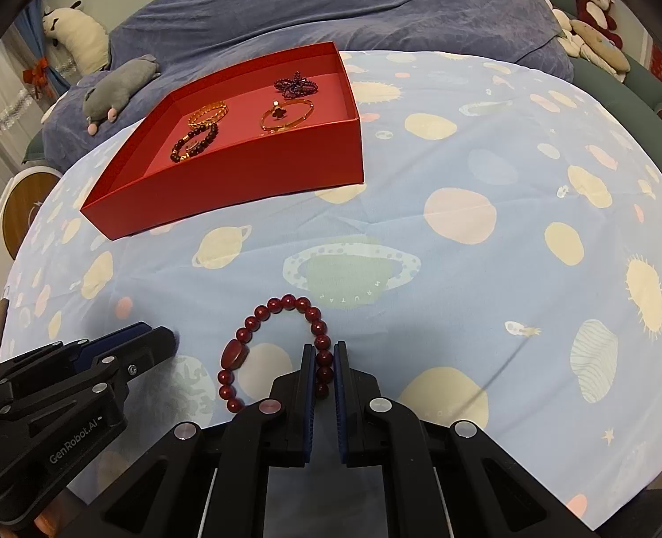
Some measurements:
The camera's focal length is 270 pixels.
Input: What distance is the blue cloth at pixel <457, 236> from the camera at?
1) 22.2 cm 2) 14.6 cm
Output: 2) 14.6 cm
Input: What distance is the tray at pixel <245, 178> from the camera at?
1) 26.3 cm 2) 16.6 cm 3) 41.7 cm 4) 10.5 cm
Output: 2) 16.6 cm
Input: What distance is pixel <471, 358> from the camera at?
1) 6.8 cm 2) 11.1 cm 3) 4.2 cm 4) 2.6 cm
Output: 2) 11.1 cm
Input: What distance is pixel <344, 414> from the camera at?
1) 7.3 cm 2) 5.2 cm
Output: 1) 7.3 cm
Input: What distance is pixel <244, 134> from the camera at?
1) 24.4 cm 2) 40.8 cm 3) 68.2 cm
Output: 1) 24.4 cm
